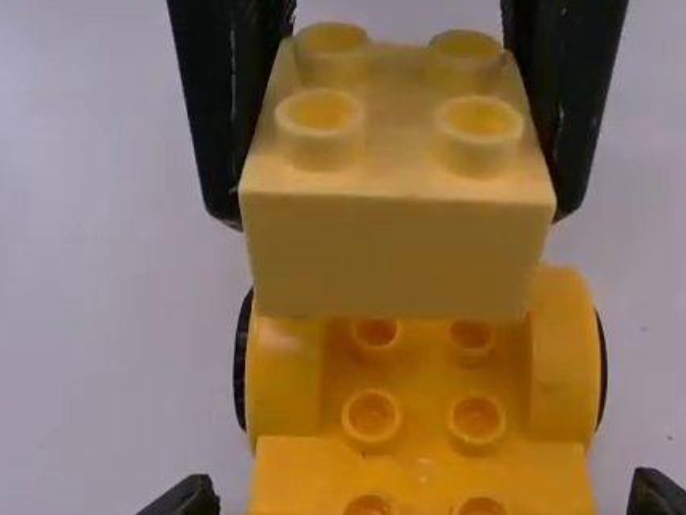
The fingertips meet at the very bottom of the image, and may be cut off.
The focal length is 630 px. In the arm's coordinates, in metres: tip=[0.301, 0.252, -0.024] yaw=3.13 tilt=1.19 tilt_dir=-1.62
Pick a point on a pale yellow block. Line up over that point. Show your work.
Pale yellow block: pixel (395, 254)
Where the gripper would land: (424, 507)
Offset right in the image ≈ -0.006 m
Offset up in the image ≈ 0.014 m
Image right, in the arm's axes = (cos(yaw), sin(yaw)) = (cos(3.13), sin(3.13)) = (-1.000, 0.012)
Image up, in the arm's axes = (-sin(yaw), cos(yaw)) = (-0.012, -1.000)
Move = offset right × image right + offset up × image up = -0.006 × (-1.000, 0.012) + 0.014 × (-0.012, -1.000) = (0.006, -0.014) m
Goal = tip + move = (0.301, 0.252) + (0.006, -0.014) = (0.307, 0.238) m
Length of the move = √(0.006² + (-0.014)²) = 0.015 m
Lined up before moving (within 0.02 m)? 0.015 < 0.02, so yes
